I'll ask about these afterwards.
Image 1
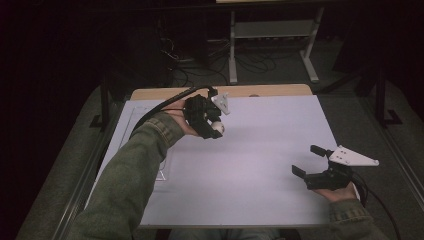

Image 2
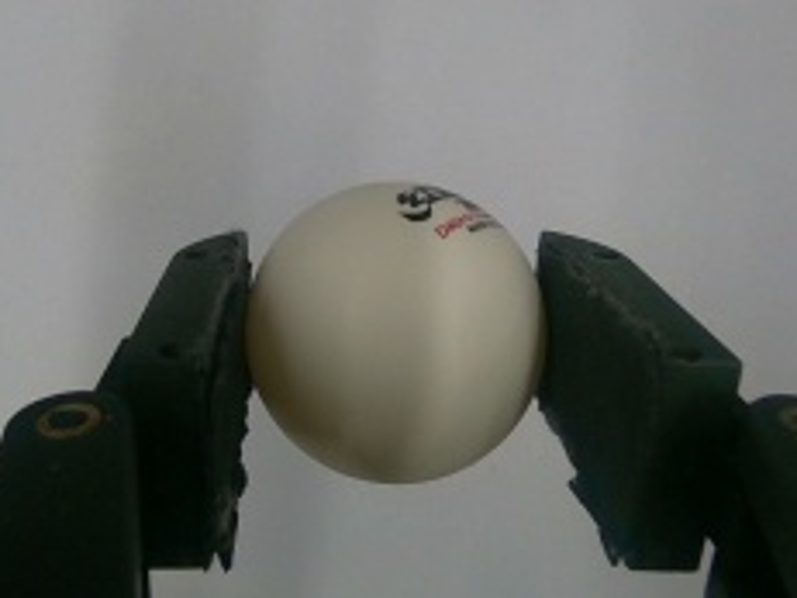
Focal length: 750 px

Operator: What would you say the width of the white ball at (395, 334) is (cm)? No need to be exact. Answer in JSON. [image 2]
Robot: {"answer_cm": 3}
